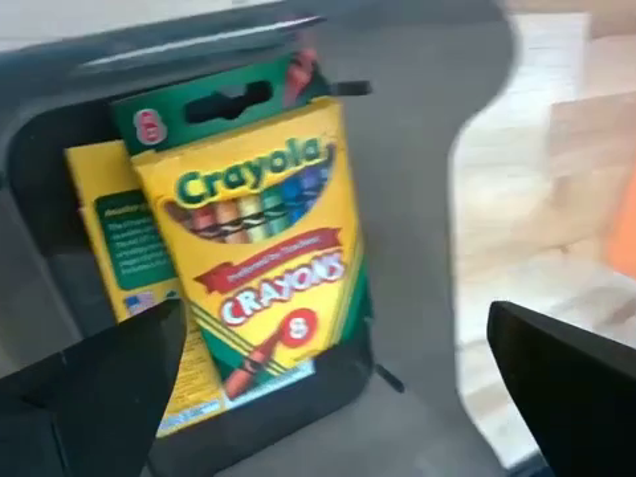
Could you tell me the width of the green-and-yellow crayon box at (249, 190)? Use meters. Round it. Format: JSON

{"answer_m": 0.07}

